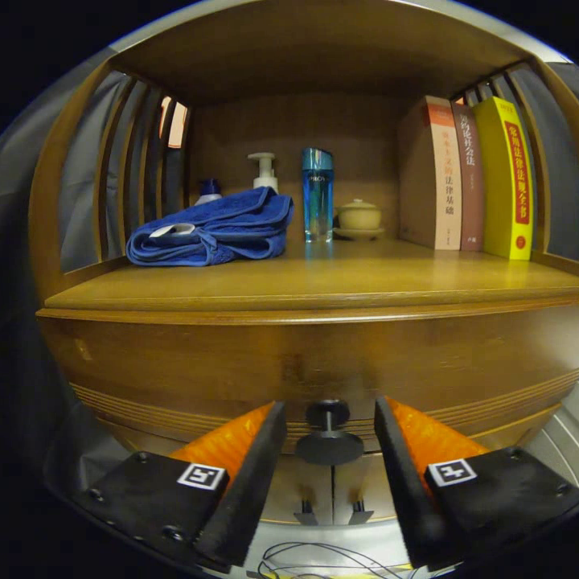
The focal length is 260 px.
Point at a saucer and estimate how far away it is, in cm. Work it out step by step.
Pixel: (355, 234)
Edge pixels: (335, 234), (381, 234)
Apparent size = 381 - 335 = 46 px
Real size ≈ 7.6 cm
Distance from the camera = focal length × real size / apparent size = 260 × 7.6 / 46 = 43.0 cm
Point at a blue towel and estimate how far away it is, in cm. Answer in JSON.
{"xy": [240, 222], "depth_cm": 24.6}
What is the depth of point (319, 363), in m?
0.136
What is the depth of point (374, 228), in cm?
41.0
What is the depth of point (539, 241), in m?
0.248
